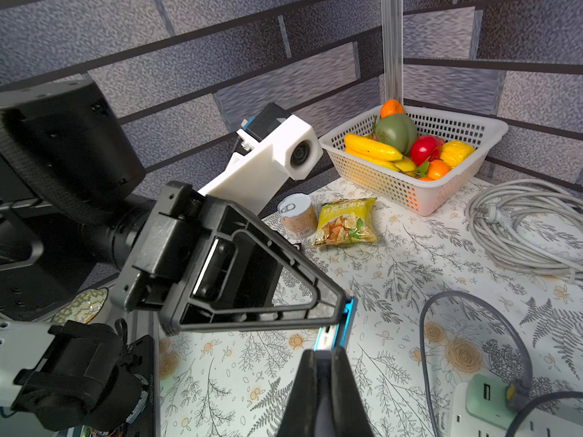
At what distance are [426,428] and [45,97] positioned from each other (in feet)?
1.34

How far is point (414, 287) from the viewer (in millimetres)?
386

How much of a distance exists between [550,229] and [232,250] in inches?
21.08

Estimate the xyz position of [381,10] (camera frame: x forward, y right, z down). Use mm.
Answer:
(592, 223, -474)

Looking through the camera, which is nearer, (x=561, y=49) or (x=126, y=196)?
(x=126, y=196)

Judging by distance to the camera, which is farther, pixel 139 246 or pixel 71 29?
pixel 71 29

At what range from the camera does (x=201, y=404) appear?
1.200 feet

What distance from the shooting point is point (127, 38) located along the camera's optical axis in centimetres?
45.3

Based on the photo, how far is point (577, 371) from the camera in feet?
0.82

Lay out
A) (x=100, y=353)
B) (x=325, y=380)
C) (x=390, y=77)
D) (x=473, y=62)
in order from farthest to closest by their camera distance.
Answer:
(x=390, y=77) → (x=473, y=62) → (x=100, y=353) → (x=325, y=380)

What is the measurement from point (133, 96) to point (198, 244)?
0.47 m

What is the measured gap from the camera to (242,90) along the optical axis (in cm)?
55.4

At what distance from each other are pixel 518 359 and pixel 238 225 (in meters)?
0.37

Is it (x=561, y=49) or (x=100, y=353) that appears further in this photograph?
(x=561, y=49)

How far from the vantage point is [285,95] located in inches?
23.38

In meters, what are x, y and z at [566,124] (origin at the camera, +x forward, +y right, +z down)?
(0.381, 0.477, -0.152)

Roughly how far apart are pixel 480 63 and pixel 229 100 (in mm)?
524

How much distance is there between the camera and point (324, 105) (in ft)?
2.12

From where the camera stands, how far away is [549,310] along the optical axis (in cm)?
30.0

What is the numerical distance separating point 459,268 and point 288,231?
32.9 centimetres

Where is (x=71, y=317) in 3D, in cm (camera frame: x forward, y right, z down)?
(53.3, -41.6, 17.8)

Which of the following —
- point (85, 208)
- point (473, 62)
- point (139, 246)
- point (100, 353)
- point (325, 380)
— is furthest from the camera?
point (473, 62)

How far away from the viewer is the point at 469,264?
38.4 cm
